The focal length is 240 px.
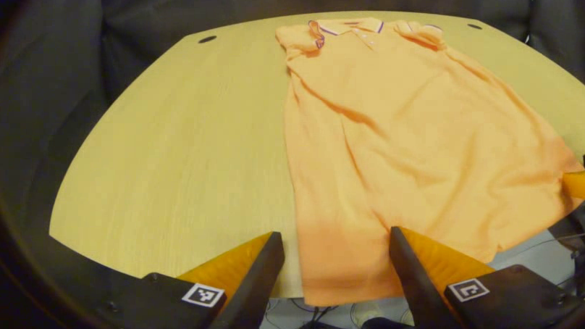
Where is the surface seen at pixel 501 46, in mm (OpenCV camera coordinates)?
(549, -345, 347)

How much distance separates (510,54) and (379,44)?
37.3 cm

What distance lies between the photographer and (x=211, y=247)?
175 millimetres

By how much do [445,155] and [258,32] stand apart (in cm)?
59.5

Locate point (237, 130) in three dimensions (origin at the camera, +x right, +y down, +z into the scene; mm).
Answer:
(-66, -43, 263)

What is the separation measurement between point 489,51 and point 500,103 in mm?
284

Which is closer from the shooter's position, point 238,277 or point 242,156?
point 238,277

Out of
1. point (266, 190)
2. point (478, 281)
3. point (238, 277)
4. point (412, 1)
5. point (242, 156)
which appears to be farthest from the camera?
point (412, 1)

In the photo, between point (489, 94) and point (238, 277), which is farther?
point (489, 94)

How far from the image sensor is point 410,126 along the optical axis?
0.218m

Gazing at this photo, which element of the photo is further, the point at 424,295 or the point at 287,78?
the point at 287,78

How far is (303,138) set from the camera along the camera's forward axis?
0.776 ft

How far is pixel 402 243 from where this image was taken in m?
0.124

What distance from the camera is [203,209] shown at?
200mm

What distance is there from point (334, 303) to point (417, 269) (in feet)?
0.238

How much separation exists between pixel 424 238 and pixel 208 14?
0.939 meters

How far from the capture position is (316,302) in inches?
5.32

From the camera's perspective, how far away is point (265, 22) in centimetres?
61.8

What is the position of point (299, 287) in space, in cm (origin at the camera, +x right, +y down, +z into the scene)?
(0.0, 10.1, 14.6)

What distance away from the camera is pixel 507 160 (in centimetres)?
16.2

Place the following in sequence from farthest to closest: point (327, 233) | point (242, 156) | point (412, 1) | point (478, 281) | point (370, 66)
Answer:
point (412, 1)
point (370, 66)
point (242, 156)
point (327, 233)
point (478, 281)

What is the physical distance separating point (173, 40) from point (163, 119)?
2.323 ft

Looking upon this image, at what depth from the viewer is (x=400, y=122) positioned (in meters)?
0.224
